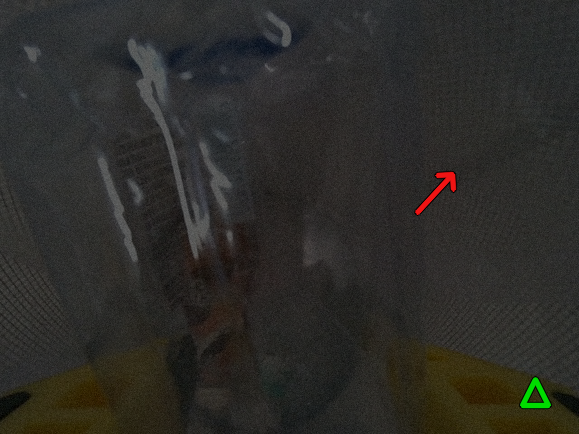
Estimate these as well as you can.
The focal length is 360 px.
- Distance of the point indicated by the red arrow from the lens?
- 7 in
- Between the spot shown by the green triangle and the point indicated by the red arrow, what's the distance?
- 5 in
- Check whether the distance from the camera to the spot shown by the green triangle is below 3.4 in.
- Yes
